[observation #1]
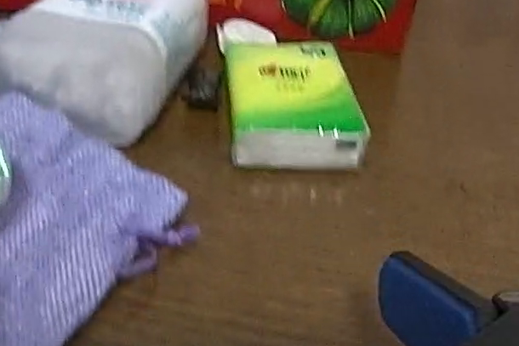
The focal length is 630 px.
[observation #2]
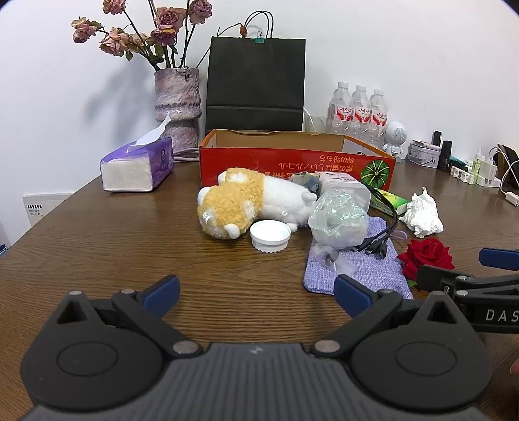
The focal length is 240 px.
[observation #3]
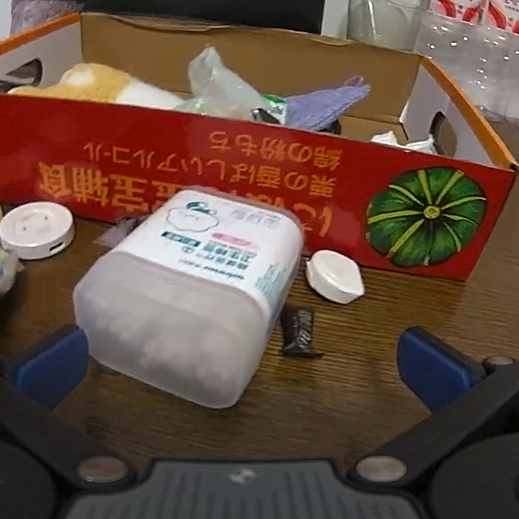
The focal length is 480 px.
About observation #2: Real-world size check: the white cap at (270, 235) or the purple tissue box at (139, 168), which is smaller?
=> the white cap
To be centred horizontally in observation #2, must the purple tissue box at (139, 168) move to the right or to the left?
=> right
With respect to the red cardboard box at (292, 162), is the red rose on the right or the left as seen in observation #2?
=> right
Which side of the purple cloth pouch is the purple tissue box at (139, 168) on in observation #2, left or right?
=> left
